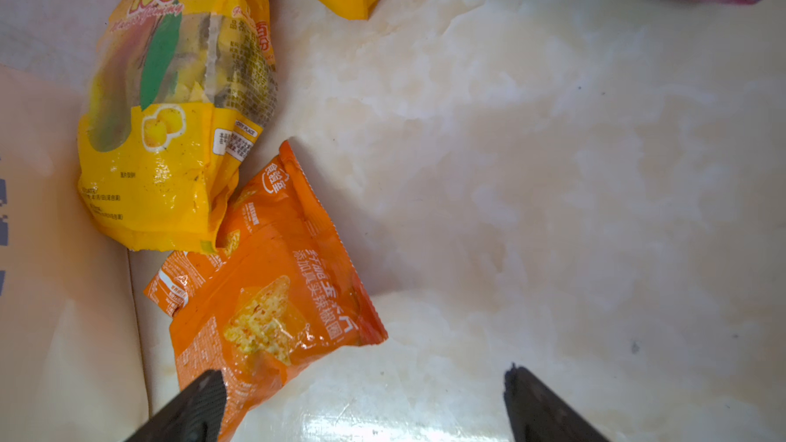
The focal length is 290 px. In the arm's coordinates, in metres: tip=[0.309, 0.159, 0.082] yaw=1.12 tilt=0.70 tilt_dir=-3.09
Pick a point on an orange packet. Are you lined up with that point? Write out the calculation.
Orange packet: at (264, 305)
Spot straight below the gripper: (408, 333)
Gap right in the picture ≈ -0.056 m
Gap up in the picture ≈ 0.017 m
Picture right, in the arm's axes = (cos(yaw), sin(yaw)) = (cos(1.12), sin(1.12)) = (0.436, 0.900)
Picture up, in the arm's axes = (-sin(yaw), cos(yaw)) = (-0.900, 0.436)
Move = gap right × picture right + gap up × picture up = -0.056 × (0.436, 0.900) + 0.017 × (-0.900, 0.436) = (-0.040, -0.043) m
New position = tip + move = (0.309, 0.159) + (-0.040, -0.043) = (0.269, 0.116) m
Distance to move = √((-0.040)² + (-0.043)²) = 0.059 m
Lined up (within 0.02 m)? 0.059 ≥ 0.02, so no
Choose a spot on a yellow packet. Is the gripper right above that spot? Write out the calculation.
Yellow packet: at (182, 102)
Spot straight below the gripper: (408, 333)
Gap right in the picture ≈ -0.112 m
Gap up in the picture ≈ 0.118 m
Picture right, in the arm's axes = (cos(yaw), sin(yaw)) = (cos(1.12), sin(1.12)) = (0.436, 0.900)
Picture up, in the arm's axes = (-sin(yaw), cos(yaw)) = (-0.900, 0.436)
Move = gap right × picture right + gap up × picture up = -0.112 × (0.436, 0.900) + 0.118 × (-0.900, 0.436) = (-0.155, -0.049) m
New position = tip + move = (0.309, 0.159) + (-0.155, -0.049) = (0.154, 0.110) m
Distance to move = √((-0.155)² + (-0.049)²) = 0.163 m
Lined up (within 0.02 m)? 0.163 ≥ 0.02, so no
